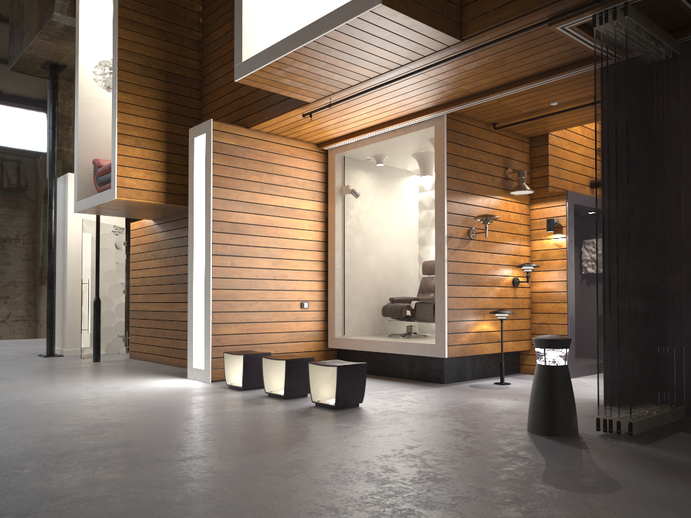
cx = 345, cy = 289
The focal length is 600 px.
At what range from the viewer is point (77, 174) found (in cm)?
853

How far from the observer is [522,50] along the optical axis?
505 cm

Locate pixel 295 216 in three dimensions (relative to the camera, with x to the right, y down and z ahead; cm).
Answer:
(-65, -95, 779)

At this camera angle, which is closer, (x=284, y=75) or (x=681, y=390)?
(x=681, y=390)

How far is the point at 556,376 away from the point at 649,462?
2.86ft

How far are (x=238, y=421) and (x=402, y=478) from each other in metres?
1.91

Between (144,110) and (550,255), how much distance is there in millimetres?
5492

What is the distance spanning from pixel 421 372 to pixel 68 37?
296 inches

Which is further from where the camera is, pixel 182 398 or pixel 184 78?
pixel 184 78

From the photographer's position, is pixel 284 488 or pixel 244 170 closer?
pixel 284 488

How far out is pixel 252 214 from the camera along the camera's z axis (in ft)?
24.1

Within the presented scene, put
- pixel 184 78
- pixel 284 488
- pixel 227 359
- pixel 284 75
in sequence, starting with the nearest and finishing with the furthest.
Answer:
pixel 284 488, pixel 284 75, pixel 227 359, pixel 184 78

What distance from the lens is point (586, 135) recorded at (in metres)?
8.21

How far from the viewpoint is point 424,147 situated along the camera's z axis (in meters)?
7.65

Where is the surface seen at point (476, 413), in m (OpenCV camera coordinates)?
(1.10, 1.04, 4.99)

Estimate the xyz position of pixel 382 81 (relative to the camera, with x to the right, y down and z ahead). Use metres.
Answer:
(0.36, -2.00, 5.78)

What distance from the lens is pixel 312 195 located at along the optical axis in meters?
7.98

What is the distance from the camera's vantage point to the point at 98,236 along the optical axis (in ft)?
30.9

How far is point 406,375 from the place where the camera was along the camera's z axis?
724cm

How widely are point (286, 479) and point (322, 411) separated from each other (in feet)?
6.44

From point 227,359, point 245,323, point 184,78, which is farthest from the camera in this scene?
point 184,78

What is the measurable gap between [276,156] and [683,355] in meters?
5.08

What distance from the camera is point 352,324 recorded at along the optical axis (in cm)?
817
